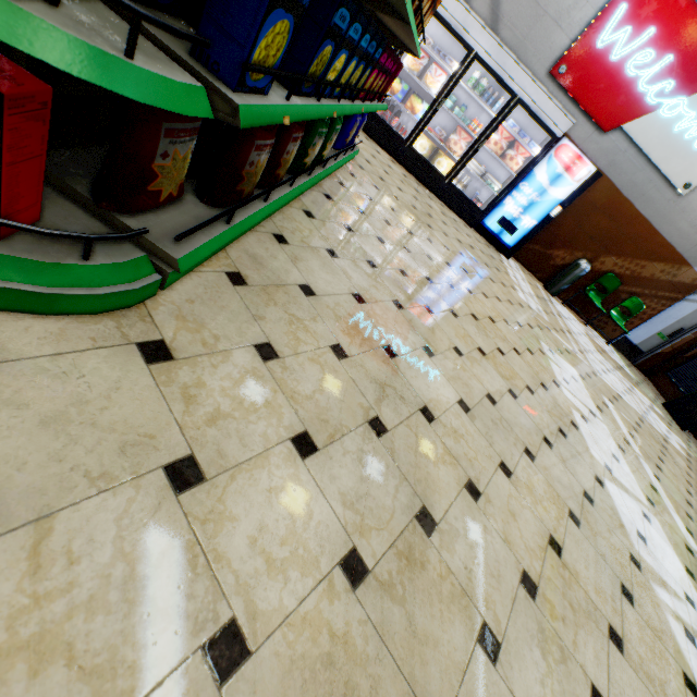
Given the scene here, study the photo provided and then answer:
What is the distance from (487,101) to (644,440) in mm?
6121

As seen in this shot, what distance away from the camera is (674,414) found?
750 centimetres

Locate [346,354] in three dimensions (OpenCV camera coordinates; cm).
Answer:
(-1, 3, 186)

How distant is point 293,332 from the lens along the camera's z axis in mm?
1709

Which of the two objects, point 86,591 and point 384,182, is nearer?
point 86,591

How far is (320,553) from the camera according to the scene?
1.11 m

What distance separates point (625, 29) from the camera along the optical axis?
229 inches

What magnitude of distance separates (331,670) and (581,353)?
638cm

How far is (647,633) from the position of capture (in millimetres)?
1920

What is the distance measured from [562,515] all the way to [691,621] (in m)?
1.22

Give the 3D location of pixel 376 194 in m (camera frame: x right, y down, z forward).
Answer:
(0.34, -1.91, 4.32)

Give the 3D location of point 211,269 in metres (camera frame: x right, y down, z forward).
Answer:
(-0.64, -0.37, 1.64)

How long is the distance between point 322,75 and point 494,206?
643cm

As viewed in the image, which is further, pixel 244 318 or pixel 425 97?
pixel 425 97

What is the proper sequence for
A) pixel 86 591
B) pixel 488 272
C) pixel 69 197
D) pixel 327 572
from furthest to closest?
pixel 488 272 → pixel 69 197 → pixel 327 572 → pixel 86 591

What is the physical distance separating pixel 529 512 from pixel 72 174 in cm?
266

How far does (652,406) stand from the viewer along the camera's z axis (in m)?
6.91

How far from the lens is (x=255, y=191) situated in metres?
2.07

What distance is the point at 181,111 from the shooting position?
0.86 metres

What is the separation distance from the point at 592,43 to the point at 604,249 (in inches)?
152

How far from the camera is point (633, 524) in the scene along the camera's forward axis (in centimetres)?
273

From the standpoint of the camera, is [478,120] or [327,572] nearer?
[327,572]

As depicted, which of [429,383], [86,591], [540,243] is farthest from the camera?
[540,243]
